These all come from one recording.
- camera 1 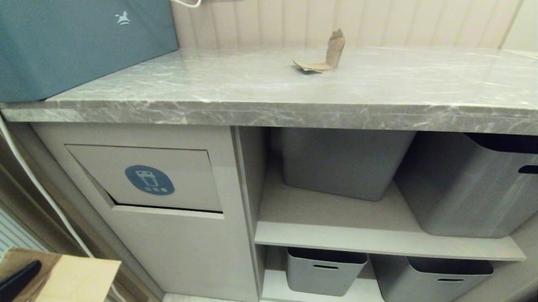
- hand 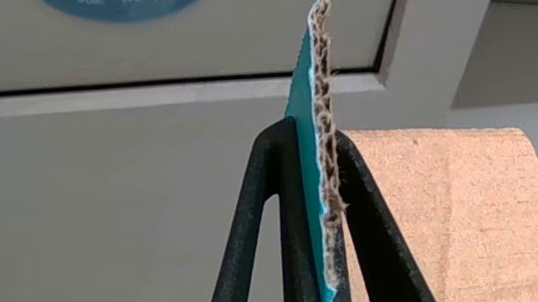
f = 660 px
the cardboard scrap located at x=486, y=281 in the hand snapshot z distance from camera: 14cm
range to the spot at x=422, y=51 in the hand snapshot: 40cm
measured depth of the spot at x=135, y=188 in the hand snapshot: 47cm
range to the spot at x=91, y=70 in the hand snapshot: 40cm
